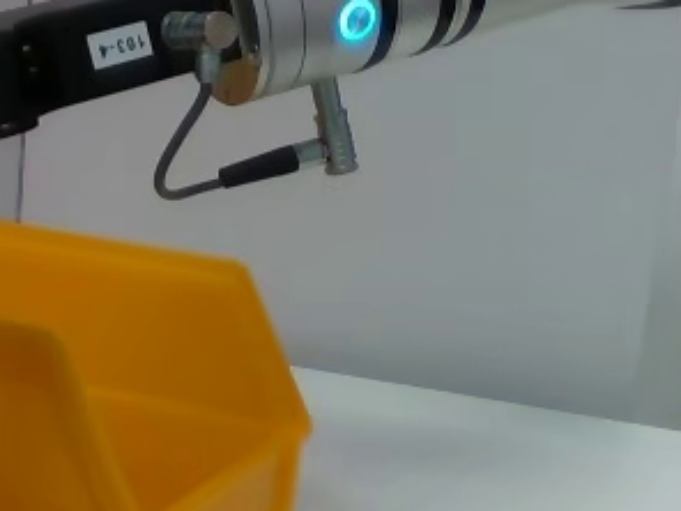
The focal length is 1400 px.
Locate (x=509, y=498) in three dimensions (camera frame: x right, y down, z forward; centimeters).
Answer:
(8.0, 11.5, 65.9)

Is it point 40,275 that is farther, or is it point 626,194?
point 626,194

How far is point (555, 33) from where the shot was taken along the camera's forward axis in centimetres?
81.4

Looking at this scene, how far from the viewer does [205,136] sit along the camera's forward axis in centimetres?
85.9

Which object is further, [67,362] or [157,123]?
[157,123]

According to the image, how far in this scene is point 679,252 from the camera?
246.2 centimetres

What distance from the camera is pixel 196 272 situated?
543 mm

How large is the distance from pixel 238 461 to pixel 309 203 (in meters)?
0.373

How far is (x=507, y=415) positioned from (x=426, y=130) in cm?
17.7

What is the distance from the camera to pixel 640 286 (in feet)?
2.741

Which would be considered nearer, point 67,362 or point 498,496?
point 67,362

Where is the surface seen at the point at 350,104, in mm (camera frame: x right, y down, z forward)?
(6, -91, 841)

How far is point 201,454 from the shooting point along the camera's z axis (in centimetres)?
54.6

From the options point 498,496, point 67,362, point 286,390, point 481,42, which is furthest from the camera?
point 481,42

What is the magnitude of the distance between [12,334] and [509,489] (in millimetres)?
321

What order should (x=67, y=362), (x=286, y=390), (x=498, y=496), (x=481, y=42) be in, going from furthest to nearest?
1. (x=481, y=42)
2. (x=498, y=496)
3. (x=286, y=390)
4. (x=67, y=362)

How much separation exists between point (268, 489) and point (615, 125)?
38.9 cm

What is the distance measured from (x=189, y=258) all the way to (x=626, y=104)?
0.361 m

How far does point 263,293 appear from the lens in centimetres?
87.3

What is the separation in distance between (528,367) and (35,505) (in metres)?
0.465

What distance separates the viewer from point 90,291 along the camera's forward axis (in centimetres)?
55.7

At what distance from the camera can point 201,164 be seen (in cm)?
86.4

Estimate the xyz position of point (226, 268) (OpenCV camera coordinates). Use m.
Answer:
(-0.044, 0.005, 0.541)
